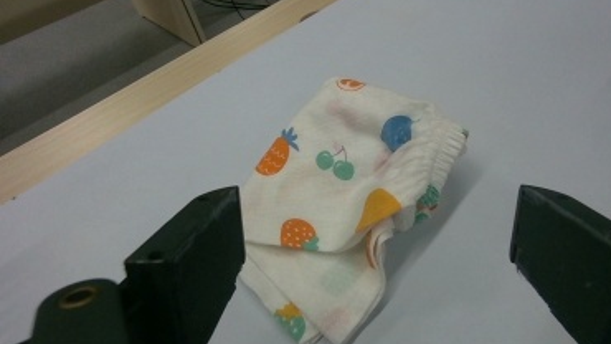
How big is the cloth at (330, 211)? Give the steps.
True size ≈ 16.5 cm
Edge pixels: (270, 310), (401, 96)
Apparent size = sqrt((401 - 270)^2 + (310 - 96)^2) = 251 px
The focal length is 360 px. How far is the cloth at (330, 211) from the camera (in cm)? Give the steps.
Depth = focal length * true size / apparent size = 360 * 16.5 / 251 = 23.7 cm
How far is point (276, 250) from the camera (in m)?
0.233
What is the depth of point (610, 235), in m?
0.069
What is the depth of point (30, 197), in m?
0.291
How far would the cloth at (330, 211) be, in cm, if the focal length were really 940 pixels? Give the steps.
Depth = focal length * true size / apparent size = 940 * 16.5 / 251 = 61.8 cm
